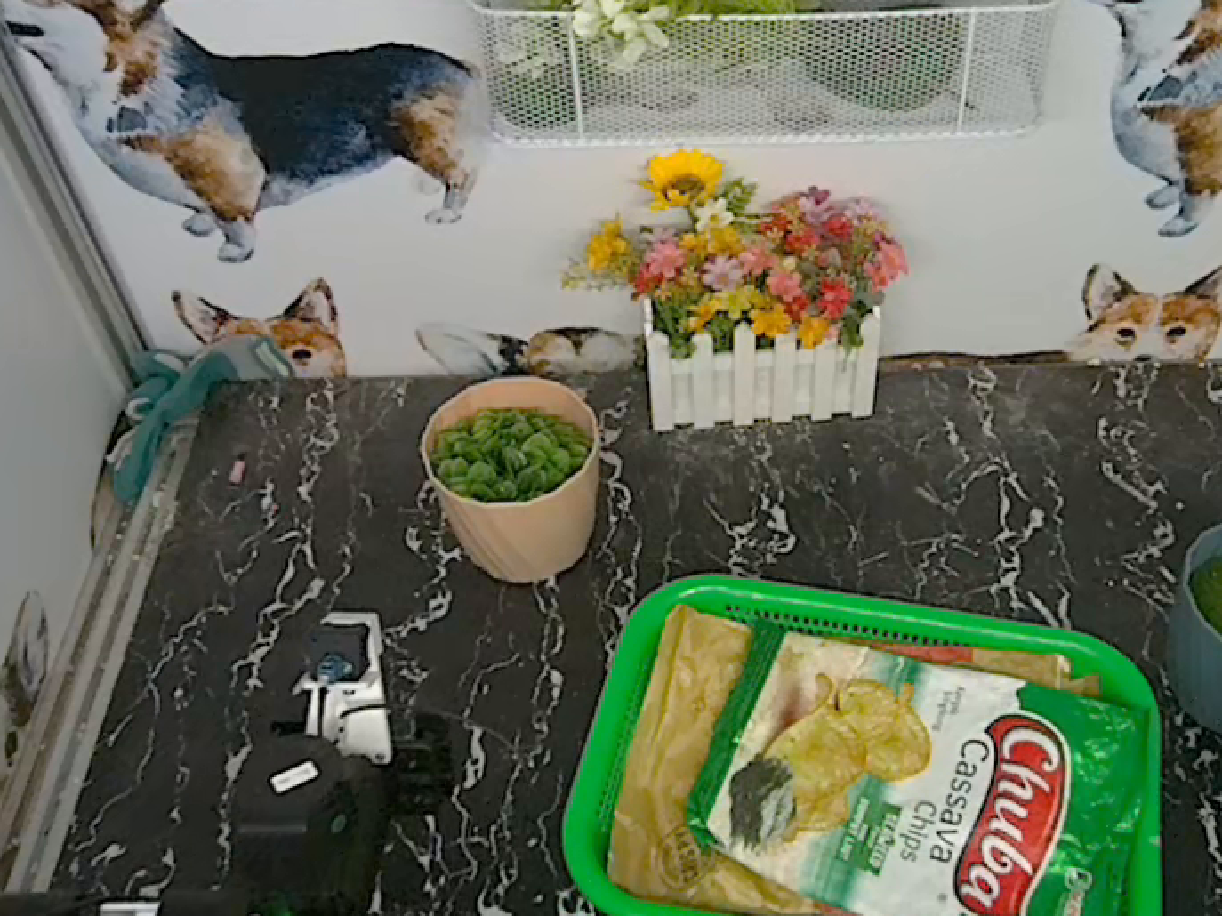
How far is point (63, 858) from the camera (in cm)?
94.4
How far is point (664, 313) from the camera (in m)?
1.126
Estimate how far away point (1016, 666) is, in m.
0.927
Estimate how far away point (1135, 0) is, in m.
1.011
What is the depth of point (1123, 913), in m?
0.809
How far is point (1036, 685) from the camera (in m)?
0.914
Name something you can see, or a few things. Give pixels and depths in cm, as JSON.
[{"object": "pink pot with green plant", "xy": [513, 463], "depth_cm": 101.9}, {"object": "teal grey cloth", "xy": [194, 436], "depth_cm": 121.2}]
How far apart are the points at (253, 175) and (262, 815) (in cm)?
61.4
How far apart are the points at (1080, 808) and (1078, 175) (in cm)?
55.2
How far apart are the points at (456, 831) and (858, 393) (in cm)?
51.4
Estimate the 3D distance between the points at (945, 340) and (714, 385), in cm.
25.2
